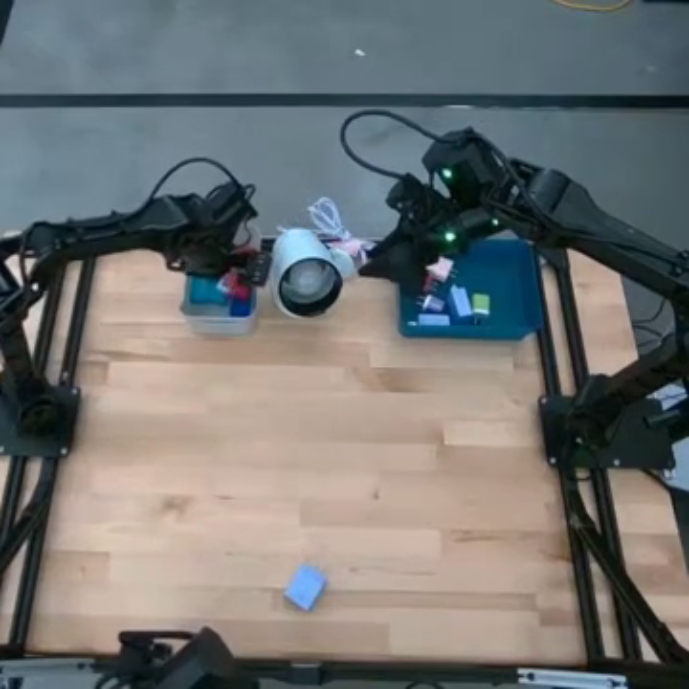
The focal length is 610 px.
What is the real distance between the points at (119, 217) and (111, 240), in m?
0.040
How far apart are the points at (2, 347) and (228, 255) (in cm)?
36.7
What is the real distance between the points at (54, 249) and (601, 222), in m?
0.617
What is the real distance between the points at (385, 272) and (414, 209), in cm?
10.2
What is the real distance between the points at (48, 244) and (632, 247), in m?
0.652
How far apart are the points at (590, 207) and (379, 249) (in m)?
0.278
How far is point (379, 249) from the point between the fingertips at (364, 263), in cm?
3.0
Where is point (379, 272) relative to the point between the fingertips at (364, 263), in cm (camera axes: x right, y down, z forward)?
1.6, 1.8, -4.2
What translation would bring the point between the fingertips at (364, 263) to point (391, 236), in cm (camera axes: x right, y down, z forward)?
3.6, -3.6, -0.9
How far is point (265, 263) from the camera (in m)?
0.979
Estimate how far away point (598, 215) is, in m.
0.664
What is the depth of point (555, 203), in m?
0.657
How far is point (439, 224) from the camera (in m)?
0.750
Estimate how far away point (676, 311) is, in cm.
66.5
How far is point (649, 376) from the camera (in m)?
0.787
